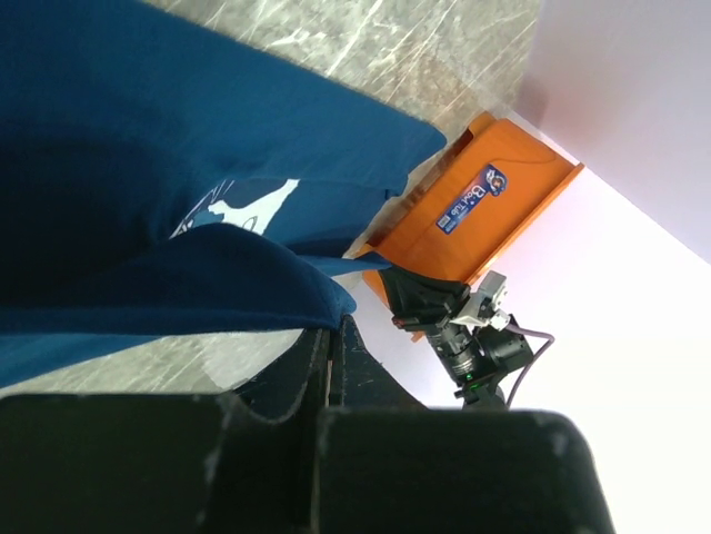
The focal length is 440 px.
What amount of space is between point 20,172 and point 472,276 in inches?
21.90

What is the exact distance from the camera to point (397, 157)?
472 millimetres

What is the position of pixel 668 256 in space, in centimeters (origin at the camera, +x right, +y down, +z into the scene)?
(58.3, -2.5, 79.8)

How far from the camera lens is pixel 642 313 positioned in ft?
2.665

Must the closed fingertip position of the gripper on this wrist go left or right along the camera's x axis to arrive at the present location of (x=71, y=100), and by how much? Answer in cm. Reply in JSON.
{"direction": "left", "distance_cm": 9.9}

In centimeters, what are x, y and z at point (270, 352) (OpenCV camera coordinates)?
(-14.8, 14.6, 77.3)

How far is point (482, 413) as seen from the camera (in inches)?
1.30

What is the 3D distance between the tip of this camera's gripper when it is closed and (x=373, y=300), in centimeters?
80.7

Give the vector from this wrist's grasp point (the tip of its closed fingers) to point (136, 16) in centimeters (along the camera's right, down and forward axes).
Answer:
(-7.4, -11.1, 0.9)

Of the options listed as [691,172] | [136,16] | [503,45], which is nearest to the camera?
[136,16]

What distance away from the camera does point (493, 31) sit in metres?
0.454

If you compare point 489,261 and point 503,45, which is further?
point 489,261

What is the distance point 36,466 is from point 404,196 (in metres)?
0.679

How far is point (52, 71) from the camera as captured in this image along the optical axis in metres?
0.148

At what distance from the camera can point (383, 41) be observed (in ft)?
1.009

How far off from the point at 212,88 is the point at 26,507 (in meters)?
0.213

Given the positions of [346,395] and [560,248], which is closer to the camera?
[346,395]

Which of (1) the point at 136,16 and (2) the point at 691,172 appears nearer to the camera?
(1) the point at 136,16

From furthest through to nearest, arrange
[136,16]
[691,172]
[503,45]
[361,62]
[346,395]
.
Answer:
[691,172] > [503,45] > [361,62] > [136,16] > [346,395]

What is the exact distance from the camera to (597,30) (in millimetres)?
474

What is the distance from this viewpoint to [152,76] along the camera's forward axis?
178 mm

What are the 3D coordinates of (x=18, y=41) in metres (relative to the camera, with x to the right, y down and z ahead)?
(-0.105, -0.071, 0.135)

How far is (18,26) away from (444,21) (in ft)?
1.031

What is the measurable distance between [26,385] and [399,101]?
36.7 centimetres

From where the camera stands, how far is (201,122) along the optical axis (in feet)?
0.718

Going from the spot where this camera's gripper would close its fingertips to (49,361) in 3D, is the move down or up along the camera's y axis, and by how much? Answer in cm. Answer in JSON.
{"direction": "down", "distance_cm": 3.7}

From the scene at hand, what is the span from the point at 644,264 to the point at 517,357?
0.413 meters
